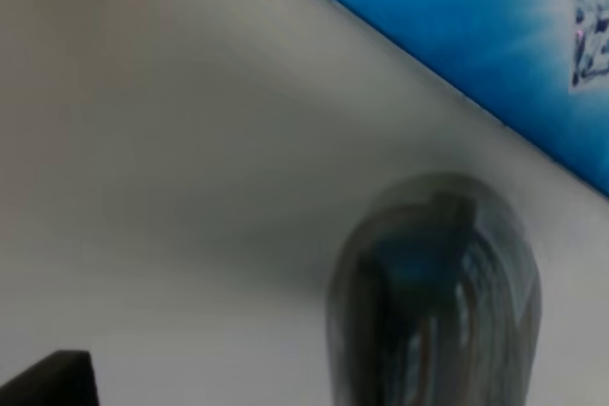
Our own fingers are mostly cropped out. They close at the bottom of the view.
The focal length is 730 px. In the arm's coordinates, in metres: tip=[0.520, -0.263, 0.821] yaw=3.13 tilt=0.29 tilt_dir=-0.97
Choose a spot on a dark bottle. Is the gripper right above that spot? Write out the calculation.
Dark bottle: pixel (433, 326)
Going straight down, the gripper lands at: (429, 287)
Offset right in the picture ≈ 0.008 m
Offset up in the picture ≈ 0.023 m (as if seen from straight overhead; perspective puts the point's pixel below the landing spot)
Picture right, in the arm's axes = (cos(yaw), sin(yaw)) = (cos(3.13), sin(3.13)) = (-1.000, 0.012)
Picture up, in the arm's axes = (-sin(yaw), cos(yaw)) = (-0.012, -1.000)
Move = offset right × picture right + offset up × picture up = 0.008 × (-1.000, 0.012) + 0.023 × (-0.012, -1.000) = (-0.008, -0.023) m
New position = tip + move = (0.520, -0.263) + (-0.008, -0.023) = (0.512, -0.286) m
Length of the move = √((-0.008)² + (-0.023)²) = 0.024 m
Lined up (within 0.02 m)? 0.024 ≥ 0.02, so no
